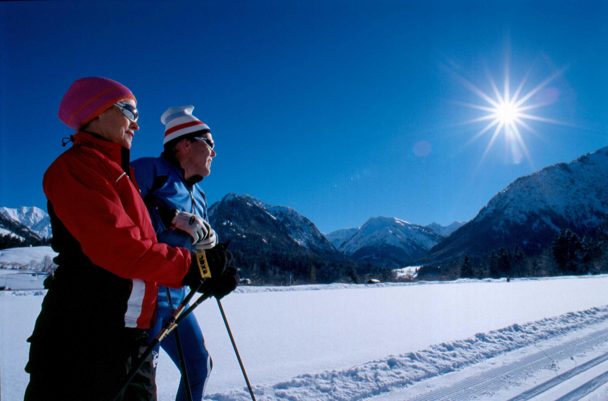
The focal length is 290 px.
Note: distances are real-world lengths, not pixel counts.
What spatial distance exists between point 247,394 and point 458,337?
9.97 ft

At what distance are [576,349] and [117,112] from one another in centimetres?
526

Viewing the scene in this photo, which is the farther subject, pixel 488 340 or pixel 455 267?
pixel 455 267

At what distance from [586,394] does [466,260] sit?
5308 cm

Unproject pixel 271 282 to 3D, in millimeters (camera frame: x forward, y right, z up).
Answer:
(48281, -5458, -13751)

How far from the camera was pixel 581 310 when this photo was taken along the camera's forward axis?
19.3 feet

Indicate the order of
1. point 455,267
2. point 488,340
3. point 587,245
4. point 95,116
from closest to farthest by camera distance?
point 95,116 < point 488,340 < point 587,245 < point 455,267

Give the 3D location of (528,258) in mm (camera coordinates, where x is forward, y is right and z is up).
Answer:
(50375, 39172, -10068)

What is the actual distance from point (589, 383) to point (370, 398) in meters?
2.04

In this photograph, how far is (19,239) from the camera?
212ft

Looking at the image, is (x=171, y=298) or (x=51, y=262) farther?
(x=51, y=262)

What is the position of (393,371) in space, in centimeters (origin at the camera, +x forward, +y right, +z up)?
(286, 88, -170)

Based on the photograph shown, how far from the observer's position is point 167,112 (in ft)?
6.37

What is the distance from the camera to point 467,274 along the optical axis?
48344 mm

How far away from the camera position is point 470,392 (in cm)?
250

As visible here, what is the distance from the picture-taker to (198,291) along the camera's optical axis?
1196mm

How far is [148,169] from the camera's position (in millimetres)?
1467

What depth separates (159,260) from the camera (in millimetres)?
906

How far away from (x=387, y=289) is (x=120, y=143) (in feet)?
35.4

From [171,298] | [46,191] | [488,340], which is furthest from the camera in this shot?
[488,340]

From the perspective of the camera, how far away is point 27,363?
0.79 m

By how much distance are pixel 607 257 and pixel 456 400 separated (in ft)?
161

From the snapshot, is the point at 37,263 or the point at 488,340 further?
the point at 37,263
